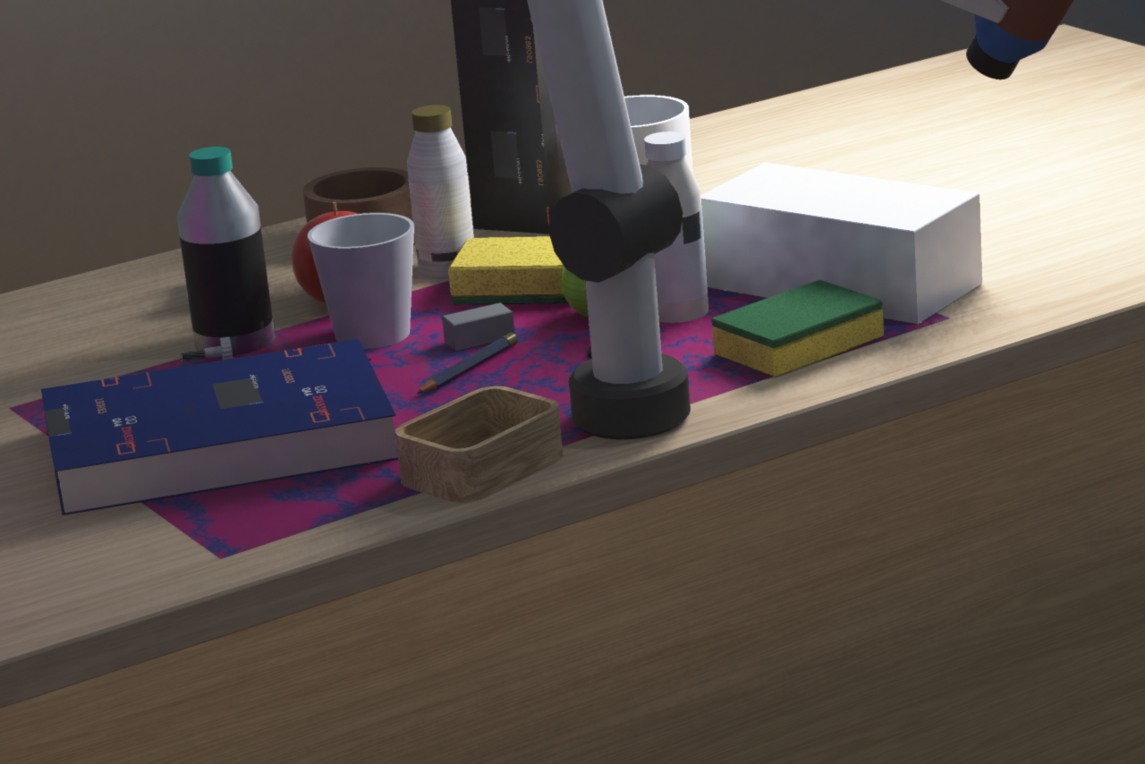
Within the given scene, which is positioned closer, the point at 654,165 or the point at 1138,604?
the point at 654,165

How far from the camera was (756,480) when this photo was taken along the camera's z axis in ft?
12.94

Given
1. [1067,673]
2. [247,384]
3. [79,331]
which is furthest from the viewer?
[1067,673]

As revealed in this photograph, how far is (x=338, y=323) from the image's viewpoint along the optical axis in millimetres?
2114

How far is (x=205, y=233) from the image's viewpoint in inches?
82.22

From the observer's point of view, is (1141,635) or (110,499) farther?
(1141,635)

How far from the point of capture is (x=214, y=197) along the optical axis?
6.851ft

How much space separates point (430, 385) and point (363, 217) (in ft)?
0.61

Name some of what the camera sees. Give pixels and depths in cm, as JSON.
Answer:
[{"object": "tray", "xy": [479, 444], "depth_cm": 183.5}, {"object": "bottle", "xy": [437, 191], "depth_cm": 221.5}]

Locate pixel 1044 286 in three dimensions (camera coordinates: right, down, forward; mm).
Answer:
(349, -70, 2120)

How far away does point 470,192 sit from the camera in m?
2.34

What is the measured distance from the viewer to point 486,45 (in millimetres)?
2283

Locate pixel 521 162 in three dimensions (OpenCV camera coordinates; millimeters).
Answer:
(-41, -177, 2309)

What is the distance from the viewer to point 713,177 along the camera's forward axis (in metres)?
2.43

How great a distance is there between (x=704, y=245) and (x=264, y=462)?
1.423 ft

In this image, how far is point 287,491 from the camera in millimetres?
1880

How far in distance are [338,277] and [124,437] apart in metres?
0.25

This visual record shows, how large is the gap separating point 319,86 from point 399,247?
2.77 meters
